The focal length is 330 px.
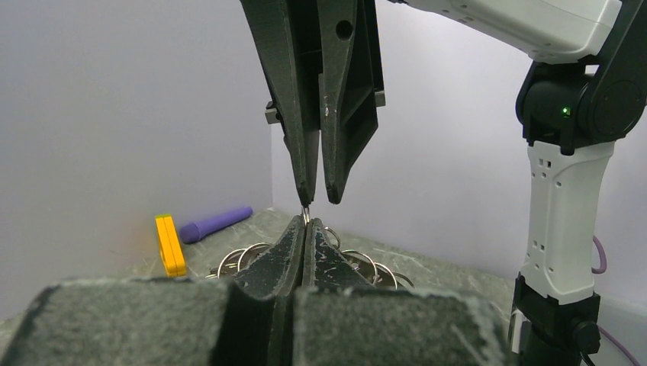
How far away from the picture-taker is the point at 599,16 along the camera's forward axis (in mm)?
282

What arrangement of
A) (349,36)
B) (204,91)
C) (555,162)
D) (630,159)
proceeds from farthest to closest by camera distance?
(204,91), (630,159), (555,162), (349,36)

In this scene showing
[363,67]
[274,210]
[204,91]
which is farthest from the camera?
[274,210]

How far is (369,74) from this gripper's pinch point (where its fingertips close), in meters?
0.095

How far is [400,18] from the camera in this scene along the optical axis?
28.02 inches

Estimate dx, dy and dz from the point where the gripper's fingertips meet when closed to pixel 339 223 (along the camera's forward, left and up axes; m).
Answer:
(0.789, -0.053, -0.093)

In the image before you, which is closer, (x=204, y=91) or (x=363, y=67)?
(x=363, y=67)

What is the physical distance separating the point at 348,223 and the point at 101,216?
1.903 ft

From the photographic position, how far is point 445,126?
0.720m

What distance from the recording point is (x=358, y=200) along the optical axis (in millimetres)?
885

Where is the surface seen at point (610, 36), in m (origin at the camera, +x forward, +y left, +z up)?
(0.286, -0.252, 0.130)

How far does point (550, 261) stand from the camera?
378 millimetres

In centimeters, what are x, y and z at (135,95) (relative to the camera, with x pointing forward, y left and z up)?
(65.2, 37.4, 17.9)

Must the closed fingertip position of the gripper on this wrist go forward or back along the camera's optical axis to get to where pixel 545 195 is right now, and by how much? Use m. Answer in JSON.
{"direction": "forward", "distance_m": 0.213}

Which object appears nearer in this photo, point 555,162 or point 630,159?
point 555,162

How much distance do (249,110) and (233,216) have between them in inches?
11.74

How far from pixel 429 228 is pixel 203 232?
55.8 centimetres

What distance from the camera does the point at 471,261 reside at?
763 mm

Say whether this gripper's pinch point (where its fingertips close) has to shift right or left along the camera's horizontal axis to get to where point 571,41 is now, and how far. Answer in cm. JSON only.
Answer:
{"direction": "right", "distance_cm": 22.6}

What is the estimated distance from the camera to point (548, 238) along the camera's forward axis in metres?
0.371

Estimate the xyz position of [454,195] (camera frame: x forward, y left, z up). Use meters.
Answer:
(0.747, -0.299, -0.024)

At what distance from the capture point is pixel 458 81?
0.683 metres

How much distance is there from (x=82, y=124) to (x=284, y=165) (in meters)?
0.529

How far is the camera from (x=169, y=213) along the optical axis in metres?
0.763

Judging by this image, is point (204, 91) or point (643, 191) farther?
point (204, 91)

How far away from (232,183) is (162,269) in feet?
0.977

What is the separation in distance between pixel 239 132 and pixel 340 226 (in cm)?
38.4
